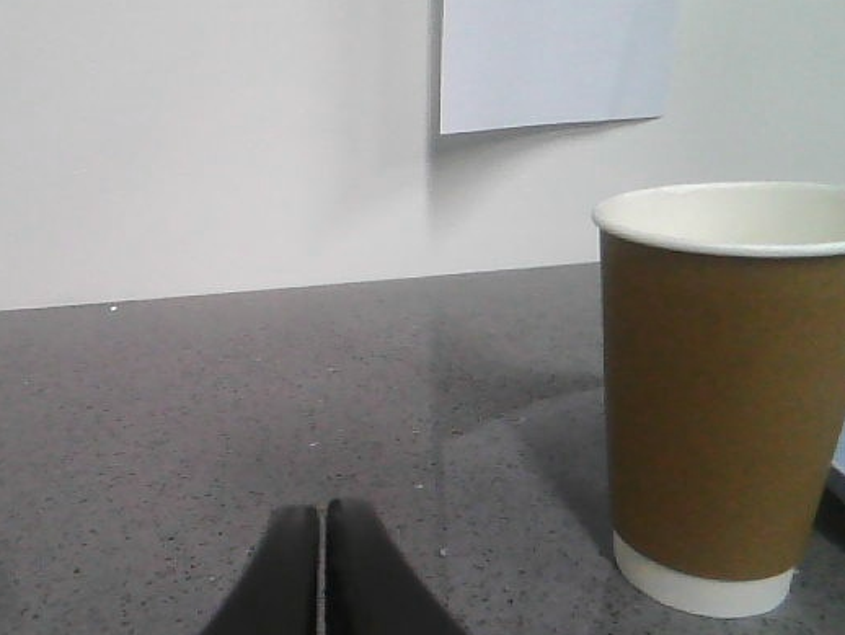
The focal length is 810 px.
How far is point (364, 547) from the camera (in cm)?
10.1
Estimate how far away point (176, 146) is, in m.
0.612
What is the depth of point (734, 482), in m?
0.252
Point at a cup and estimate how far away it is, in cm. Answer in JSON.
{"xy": [731, 276], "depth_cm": 22.7}
